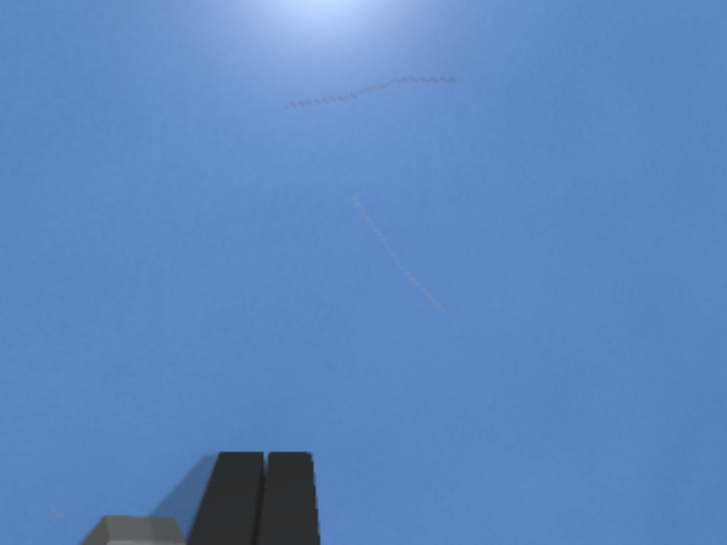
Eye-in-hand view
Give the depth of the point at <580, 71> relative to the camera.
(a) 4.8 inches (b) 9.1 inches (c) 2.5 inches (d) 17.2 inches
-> a
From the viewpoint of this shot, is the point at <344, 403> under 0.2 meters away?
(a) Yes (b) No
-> a
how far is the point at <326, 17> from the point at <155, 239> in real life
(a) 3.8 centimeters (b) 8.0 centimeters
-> a
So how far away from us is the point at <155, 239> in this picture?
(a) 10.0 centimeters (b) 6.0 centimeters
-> a
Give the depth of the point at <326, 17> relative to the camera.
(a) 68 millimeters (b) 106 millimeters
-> b
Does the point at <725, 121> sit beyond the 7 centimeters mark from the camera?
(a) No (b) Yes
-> b
